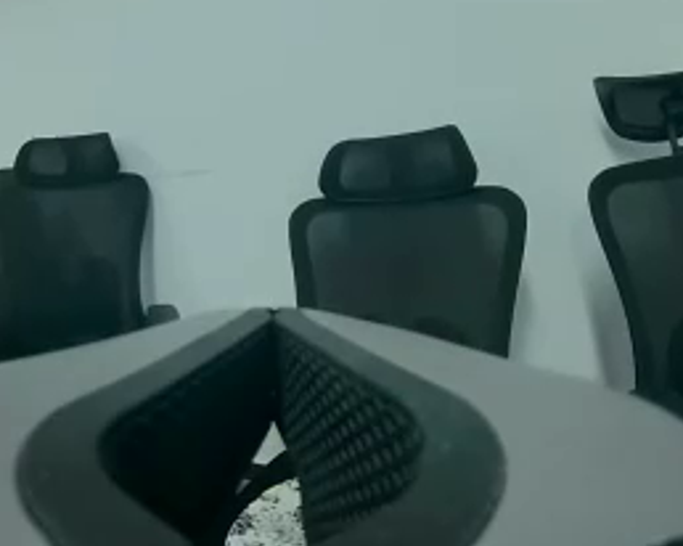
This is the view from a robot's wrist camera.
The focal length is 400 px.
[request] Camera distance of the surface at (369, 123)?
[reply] 0.982 metres.
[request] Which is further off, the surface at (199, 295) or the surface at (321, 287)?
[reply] The surface at (199, 295).
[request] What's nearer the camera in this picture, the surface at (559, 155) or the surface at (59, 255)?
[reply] The surface at (559, 155).
